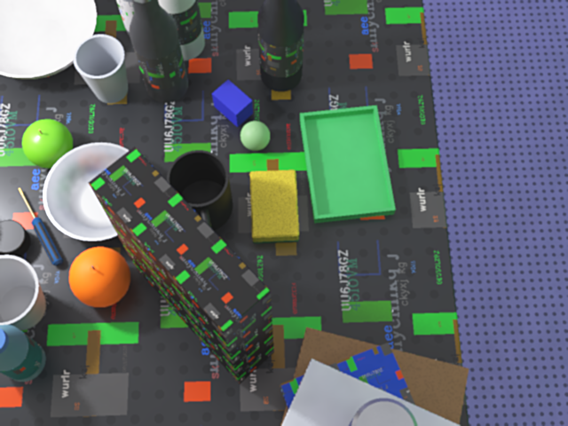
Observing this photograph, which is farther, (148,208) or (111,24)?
(111,24)

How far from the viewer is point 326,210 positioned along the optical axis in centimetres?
108.7

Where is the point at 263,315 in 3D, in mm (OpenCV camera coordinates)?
(-21, 102, 811)

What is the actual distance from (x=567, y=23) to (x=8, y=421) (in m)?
1.760

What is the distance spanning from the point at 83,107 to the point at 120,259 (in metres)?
0.259

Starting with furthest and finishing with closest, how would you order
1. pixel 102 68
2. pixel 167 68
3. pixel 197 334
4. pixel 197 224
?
1. pixel 102 68
2. pixel 167 68
3. pixel 197 334
4. pixel 197 224

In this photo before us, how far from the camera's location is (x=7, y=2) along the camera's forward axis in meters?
1.182

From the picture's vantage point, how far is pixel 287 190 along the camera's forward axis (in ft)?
3.521

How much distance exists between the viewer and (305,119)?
44.64 inches

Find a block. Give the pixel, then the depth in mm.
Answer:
(232, 103), 1108 mm

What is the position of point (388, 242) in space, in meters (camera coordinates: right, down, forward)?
(0.137, 0.039, 1.074)

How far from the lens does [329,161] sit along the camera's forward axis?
111.4 centimetres

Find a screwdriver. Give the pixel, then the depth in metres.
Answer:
[44, 237], 1.062 metres

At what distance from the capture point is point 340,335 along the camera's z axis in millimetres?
993

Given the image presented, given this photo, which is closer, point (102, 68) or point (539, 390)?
point (102, 68)

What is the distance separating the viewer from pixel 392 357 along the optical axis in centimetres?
96.6

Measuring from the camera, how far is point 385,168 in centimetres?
109.5

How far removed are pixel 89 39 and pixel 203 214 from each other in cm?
29.6

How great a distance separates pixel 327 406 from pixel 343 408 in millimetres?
17
